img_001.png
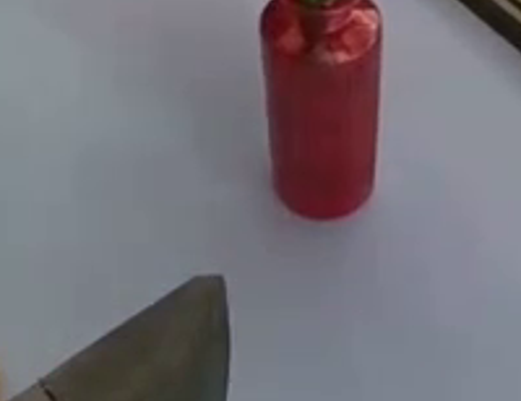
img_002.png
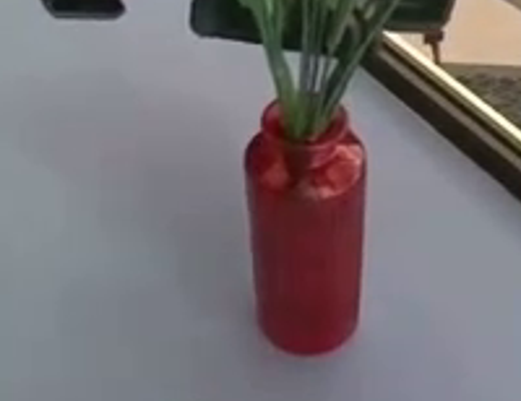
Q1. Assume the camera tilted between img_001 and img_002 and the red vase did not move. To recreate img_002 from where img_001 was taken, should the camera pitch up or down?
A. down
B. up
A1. B.

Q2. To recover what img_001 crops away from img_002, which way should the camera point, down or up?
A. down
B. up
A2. B.

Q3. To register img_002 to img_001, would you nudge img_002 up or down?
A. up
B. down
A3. A.

